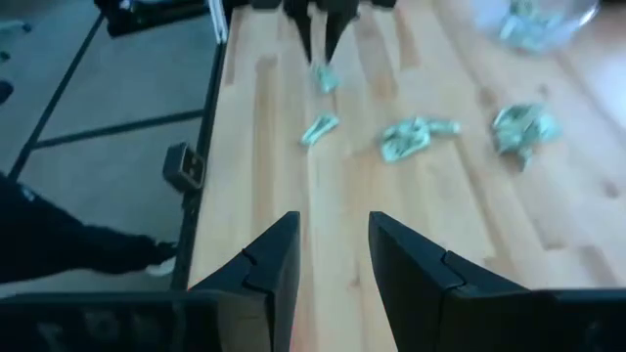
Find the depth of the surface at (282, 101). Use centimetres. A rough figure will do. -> 48 cm
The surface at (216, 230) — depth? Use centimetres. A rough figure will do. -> 38 cm
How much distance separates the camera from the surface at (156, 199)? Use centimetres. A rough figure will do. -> 150 cm
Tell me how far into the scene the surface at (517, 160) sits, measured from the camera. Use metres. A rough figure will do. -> 0.35 m
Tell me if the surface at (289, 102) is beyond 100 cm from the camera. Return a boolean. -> false
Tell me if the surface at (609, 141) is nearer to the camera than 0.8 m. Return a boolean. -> true
